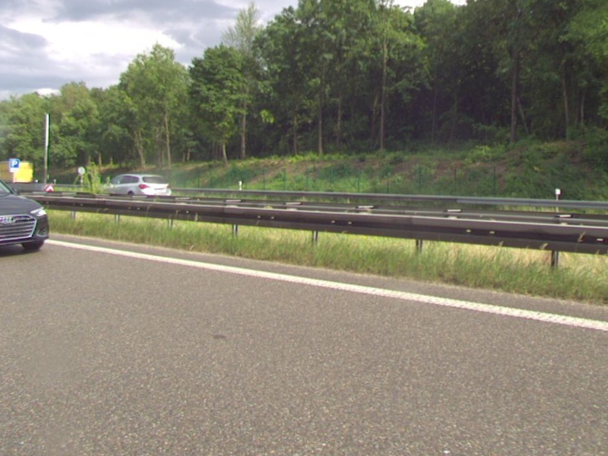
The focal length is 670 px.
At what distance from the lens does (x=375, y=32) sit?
58138 millimetres

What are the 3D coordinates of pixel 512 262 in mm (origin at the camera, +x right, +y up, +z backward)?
(2565, -418, -8151)

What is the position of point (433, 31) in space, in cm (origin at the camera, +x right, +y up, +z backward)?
(1146, 1684, -5726)

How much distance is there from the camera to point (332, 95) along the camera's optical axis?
61.9 meters

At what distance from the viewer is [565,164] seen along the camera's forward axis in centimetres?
3473

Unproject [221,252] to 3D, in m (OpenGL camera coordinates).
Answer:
(-1.34, -0.37, -11.25)

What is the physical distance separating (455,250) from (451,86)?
53.6 meters

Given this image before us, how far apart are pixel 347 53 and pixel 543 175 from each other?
28719mm

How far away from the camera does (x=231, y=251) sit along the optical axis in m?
11.1

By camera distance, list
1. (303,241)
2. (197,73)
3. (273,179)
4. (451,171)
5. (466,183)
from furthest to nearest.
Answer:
1. (197,73)
2. (273,179)
3. (451,171)
4. (466,183)
5. (303,241)

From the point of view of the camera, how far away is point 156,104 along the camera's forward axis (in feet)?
244

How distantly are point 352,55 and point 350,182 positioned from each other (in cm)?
2034

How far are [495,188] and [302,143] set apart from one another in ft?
140

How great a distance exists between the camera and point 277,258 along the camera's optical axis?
1020 cm

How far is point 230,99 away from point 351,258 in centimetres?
5361

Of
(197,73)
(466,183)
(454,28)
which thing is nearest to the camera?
(466,183)

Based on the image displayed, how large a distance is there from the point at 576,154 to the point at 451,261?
99.6ft

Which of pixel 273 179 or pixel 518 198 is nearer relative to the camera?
pixel 518 198

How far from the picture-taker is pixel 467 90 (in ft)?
201

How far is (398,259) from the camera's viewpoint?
876 cm

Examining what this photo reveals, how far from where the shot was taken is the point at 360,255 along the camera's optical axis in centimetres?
924

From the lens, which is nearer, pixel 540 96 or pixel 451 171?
pixel 451 171
